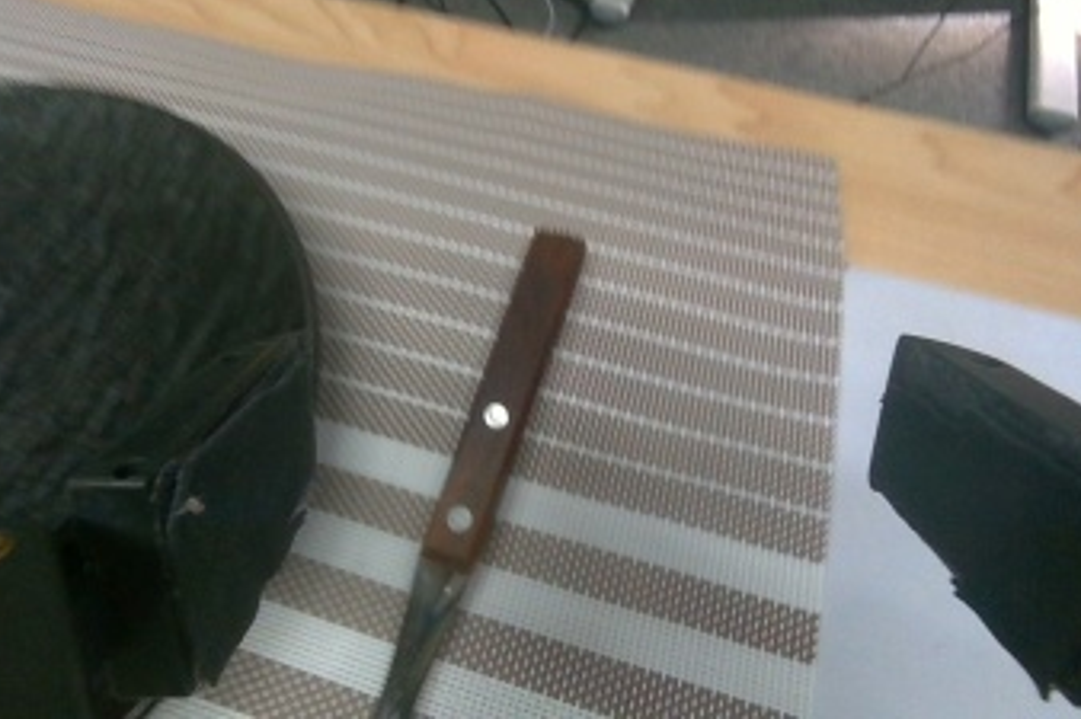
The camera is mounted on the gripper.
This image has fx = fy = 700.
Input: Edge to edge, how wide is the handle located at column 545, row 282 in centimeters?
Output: 1.4 cm
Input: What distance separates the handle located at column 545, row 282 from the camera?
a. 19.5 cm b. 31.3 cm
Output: a
